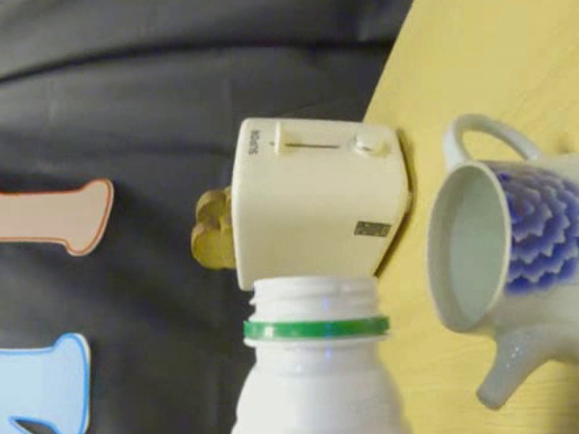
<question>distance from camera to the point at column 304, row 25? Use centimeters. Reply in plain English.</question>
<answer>Roughly 62.2 cm.</answer>
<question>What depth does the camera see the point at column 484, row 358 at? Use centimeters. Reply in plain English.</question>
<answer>21.6 cm or so.</answer>
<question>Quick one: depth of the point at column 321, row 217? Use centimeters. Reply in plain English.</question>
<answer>The depth is 39.0 cm.</answer>
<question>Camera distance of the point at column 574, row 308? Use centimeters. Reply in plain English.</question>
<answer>Approximately 9.4 cm.</answer>
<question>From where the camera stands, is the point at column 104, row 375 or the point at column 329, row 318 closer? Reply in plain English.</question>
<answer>It looks like the point at column 329, row 318 is nearer.</answer>
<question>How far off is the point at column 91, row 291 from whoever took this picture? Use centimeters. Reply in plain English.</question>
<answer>That's 56.0 cm.</answer>
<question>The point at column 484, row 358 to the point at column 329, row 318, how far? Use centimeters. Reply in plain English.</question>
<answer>They're about 17.3 cm apart.</answer>
